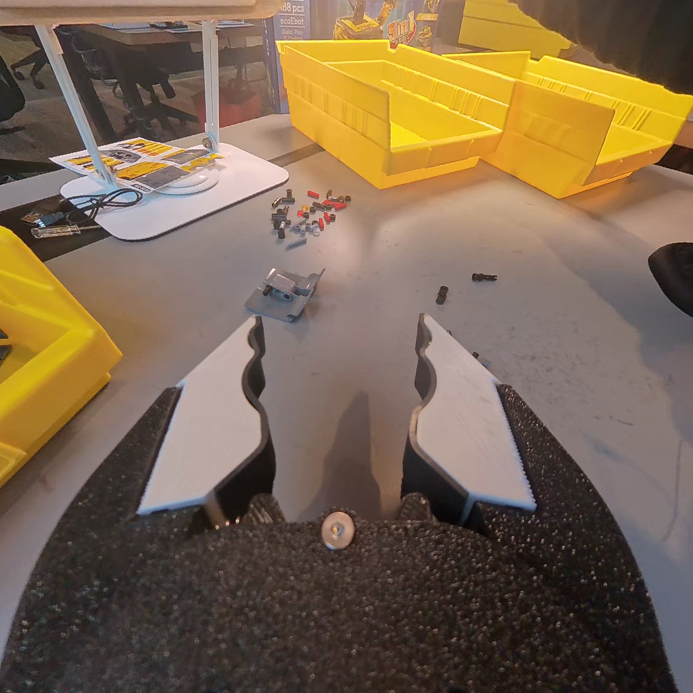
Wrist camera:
Which of these two is further from the camera: the grey table at <375, 240>, the point at <31, 328>? The grey table at <375, 240>
Give me the depth of the grey part assembly at <284, 294>. Give it in centimeters. A rough figure will do. Roughly 25 centimetres
which is nearer, the point at <9, 42> or the point at <550, 254> The point at <550, 254>
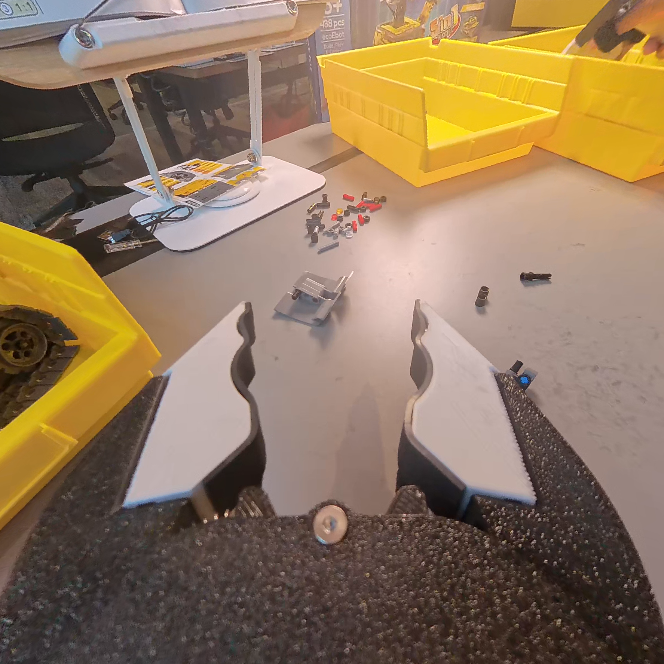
Which of these two is further from the camera: the point at <640, 249>, the point at <318, 105>? The point at <318, 105>
Give me the depth of the black pin at <535, 275>. Give it in centimeters. A rough figure will do. Roughly 26 centimetres
which is nearer, the point at <466, 236> or the grey desk at <563, 363> The grey desk at <563, 363>
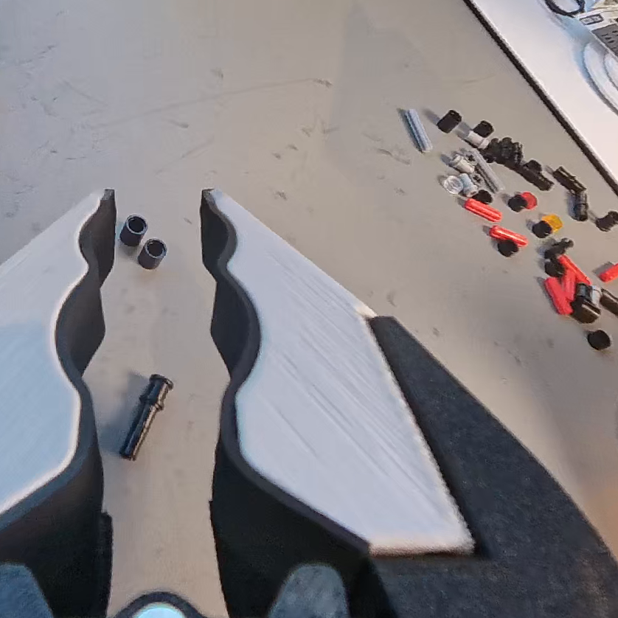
Which of these two is further from the camera: the scuffed grey table at <224, 37>, the point at <28, 422>? The scuffed grey table at <224, 37>
Give me the depth of the point at <519, 467>. Give it in centimeters. A rough figure will do. Roughly 8 centimetres
which is nearer, the point at <499, 51> or the point at <125, 68> The point at <125, 68>
